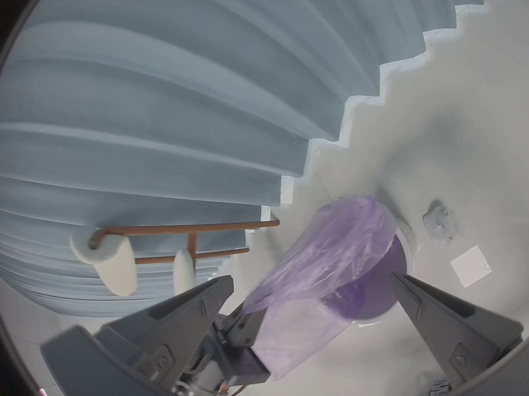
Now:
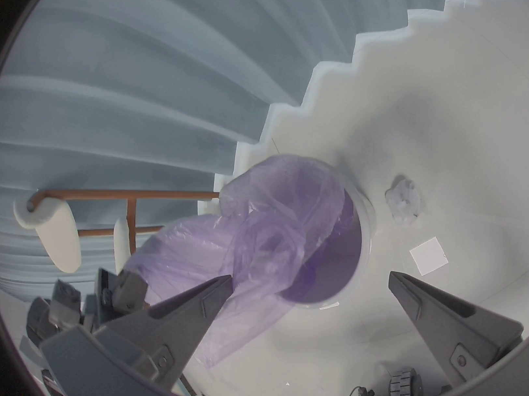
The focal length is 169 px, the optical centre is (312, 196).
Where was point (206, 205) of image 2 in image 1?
[255, 233]
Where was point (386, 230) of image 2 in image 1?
[426, 250]
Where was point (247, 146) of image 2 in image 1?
[292, 179]
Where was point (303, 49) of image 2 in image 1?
[334, 88]
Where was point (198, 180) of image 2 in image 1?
[246, 211]
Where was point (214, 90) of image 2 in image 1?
[260, 135]
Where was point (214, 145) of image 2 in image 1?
[262, 180]
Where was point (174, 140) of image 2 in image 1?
[227, 179]
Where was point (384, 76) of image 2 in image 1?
[411, 104]
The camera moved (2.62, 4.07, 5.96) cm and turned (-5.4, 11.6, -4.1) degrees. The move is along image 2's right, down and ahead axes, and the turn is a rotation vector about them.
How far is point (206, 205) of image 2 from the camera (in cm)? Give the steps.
In image 1: (255, 233)
Lens distortion: too large to triangulate
Depth ≈ 78.5 cm
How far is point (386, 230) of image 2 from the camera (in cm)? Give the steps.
In image 1: (426, 250)
Lens distortion: too large to triangulate
Depth ≈ 39.4 cm
